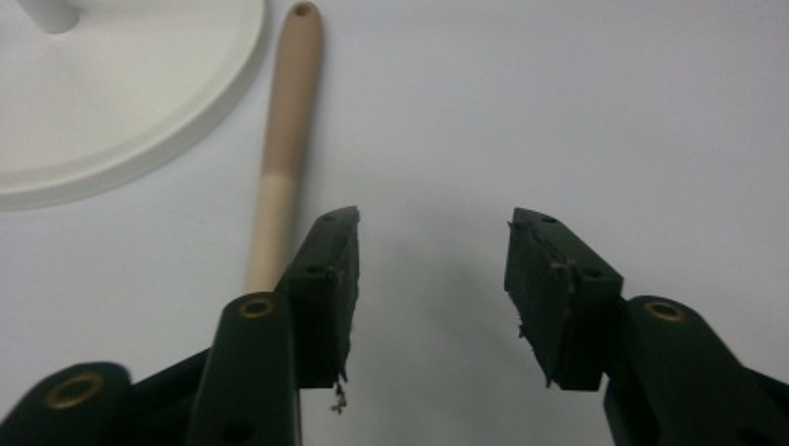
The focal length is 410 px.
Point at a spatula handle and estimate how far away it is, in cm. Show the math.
Pixel: (283, 147)
Endpoints: (265, 144), (305, 150)
Span in pixels = √((305 − 265)² + (150 − 144)²) = 40 px
Real span ≈ 1.7 cm
Depth = focal length × real span / span in pixels = 410 × 1.7 / 40 = 17.4 cm
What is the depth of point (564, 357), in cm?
7.5
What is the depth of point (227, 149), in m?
0.19
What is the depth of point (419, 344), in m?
0.16
